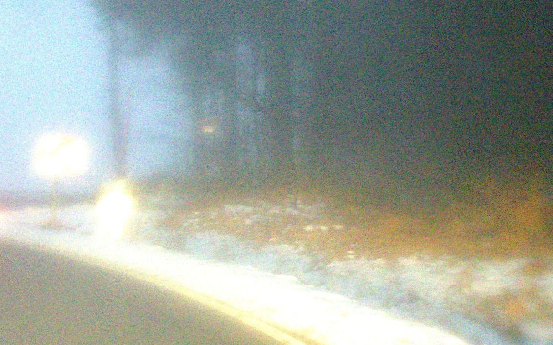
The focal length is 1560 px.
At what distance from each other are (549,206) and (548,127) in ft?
3.48

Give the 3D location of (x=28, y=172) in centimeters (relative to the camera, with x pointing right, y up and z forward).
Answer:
(-398, 0, 2503)

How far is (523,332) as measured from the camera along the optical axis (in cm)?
1413

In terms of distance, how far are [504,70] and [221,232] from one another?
7276 millimetres

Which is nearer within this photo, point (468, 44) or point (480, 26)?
point (468, 44)

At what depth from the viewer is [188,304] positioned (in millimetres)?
14553

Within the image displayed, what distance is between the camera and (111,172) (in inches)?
992

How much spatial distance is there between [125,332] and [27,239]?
1179cm

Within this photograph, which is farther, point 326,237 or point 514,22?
point 326,237

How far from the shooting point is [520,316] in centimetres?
1406

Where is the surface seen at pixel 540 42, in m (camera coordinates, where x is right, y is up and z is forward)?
(3.42, 1.68, 20.31)

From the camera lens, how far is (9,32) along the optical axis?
25.0m

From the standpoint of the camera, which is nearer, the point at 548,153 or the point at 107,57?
the point at 548,153

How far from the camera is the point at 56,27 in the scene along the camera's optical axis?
82.1 ft

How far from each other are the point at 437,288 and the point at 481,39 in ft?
18.5

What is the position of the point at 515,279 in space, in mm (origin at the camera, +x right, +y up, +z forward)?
(2650, -1179, 17365)

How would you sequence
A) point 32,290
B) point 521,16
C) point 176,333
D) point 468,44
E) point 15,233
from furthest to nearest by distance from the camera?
point 15,233, point 468,44, point 521,16, point 32,290, point 176,333

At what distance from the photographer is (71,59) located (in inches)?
989

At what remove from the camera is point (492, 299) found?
16421 mm

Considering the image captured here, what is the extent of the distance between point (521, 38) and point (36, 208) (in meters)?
8.59

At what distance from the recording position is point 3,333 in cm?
1264

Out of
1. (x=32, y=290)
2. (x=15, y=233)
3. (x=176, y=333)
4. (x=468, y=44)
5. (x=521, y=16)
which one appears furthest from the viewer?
(x=15, y=233)

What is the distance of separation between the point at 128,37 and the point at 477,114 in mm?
5872
